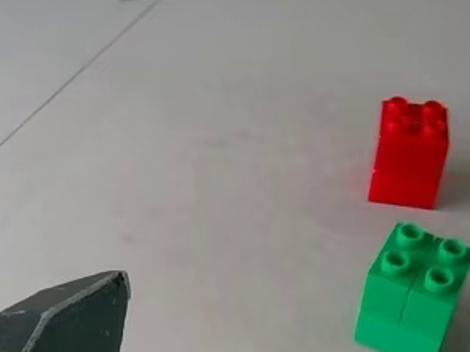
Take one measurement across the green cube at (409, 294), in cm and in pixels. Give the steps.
Physical span ≈ 3.1 cm
Endpoints: (366, 278), (453, 310)
Apparent span = sqrt((453 - 366)^2 + (310 - 278)^2) = 93 px
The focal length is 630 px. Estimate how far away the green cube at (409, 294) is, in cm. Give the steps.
Depth = focal length * physical span / apparent span = 630 * 3.1 / 93 = 21.0 cm
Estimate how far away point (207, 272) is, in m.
0.27
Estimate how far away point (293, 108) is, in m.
0.35
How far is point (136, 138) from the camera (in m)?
0.33
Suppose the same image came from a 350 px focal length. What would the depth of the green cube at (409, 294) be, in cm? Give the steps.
Depth = focal length * physical span / apparent span = 350 * 3.1 / 93 = 11.7 cm
